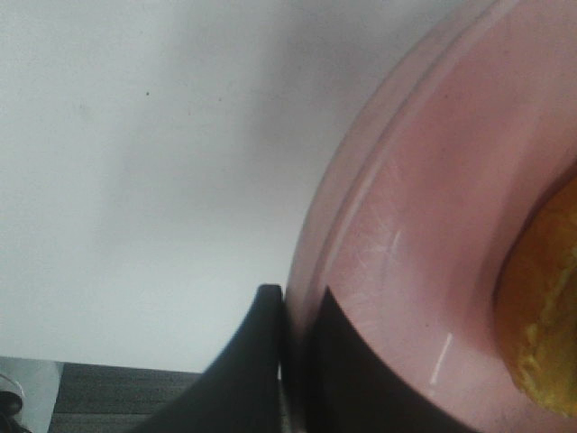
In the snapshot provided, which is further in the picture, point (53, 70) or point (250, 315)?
point (53, 70)

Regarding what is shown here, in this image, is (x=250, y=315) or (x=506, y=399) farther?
(x=506, y=399)

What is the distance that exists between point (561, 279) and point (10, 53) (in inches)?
7.29

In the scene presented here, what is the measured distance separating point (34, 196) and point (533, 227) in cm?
17.1

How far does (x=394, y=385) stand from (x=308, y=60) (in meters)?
0.143

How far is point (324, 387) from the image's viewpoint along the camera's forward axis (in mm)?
73

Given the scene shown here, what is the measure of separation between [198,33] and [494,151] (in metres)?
0.113

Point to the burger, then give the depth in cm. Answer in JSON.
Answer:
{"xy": [545, 308], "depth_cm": 12.5}

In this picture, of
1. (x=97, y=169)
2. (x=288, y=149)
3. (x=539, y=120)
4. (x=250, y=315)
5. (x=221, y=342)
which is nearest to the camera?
(x=250, y=315)

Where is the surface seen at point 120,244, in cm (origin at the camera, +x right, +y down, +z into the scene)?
(-6.9, 1.8, 18.5)

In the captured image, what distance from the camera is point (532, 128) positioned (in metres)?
0.120

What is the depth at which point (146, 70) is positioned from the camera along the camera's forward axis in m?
0.168

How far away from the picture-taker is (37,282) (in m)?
0.180

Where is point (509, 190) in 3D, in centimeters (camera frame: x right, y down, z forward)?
(6.2, -0.2, 12.8)

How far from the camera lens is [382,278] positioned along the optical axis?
118mm

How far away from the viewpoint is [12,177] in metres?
0.165

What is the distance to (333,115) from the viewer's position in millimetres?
198

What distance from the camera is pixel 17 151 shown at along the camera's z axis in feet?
0.535
